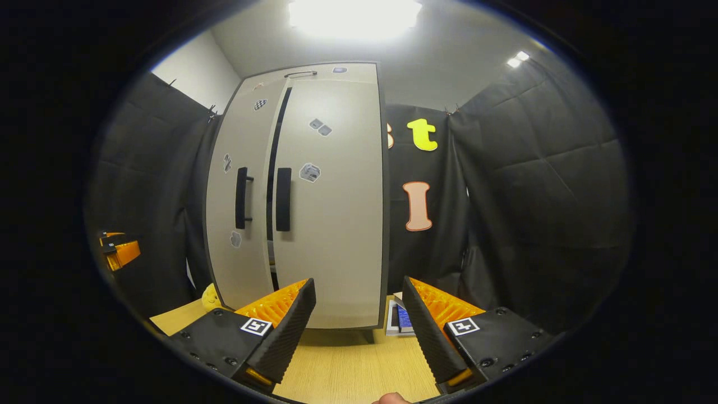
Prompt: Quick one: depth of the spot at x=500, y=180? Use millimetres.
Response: approximately 678 millimetres

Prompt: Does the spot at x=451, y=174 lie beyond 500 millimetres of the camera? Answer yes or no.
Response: yes

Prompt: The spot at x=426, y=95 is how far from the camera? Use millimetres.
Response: approximately 1090 millimetres

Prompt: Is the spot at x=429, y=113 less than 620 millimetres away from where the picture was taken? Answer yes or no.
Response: no

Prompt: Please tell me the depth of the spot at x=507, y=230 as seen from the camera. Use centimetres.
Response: approximately 64.4 centimetres

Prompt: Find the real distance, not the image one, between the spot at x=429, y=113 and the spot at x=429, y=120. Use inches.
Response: approximately 3.0 inches

